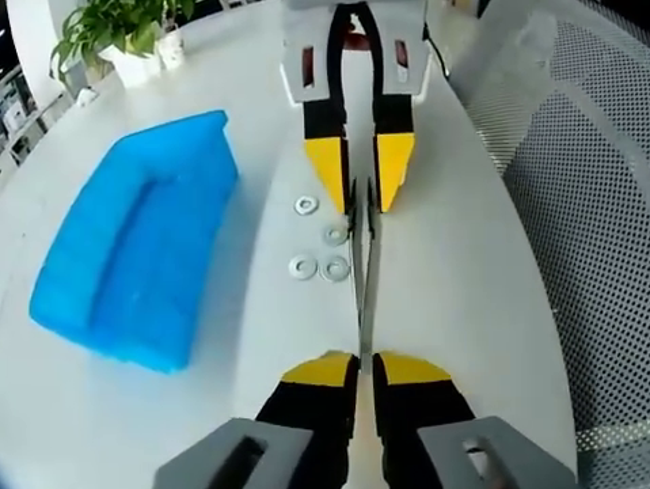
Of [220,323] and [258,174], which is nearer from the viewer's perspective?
[220,323]

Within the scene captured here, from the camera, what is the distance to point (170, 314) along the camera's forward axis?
124 millimetres

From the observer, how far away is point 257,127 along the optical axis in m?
0.25

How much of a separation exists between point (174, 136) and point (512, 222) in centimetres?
25.0

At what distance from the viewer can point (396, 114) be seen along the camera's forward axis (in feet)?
0.45

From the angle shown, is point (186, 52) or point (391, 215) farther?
point (186, 52)

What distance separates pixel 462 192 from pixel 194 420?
21.1 cm

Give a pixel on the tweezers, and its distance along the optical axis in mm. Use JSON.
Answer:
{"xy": [367, 317], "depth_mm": 138}

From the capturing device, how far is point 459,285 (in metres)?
0.14

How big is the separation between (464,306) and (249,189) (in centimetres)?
16.2

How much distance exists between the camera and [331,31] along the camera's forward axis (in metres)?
0.13

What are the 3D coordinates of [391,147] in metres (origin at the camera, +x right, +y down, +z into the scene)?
(0.035, -0.051, 0.142)

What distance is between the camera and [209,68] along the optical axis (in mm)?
412

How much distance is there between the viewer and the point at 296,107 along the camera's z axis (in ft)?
0.87

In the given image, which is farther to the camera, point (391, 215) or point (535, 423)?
point (391, 215)

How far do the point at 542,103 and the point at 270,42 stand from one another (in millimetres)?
491

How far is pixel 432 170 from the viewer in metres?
0.19

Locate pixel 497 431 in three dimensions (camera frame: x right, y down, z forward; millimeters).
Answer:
(38, 45, 47)
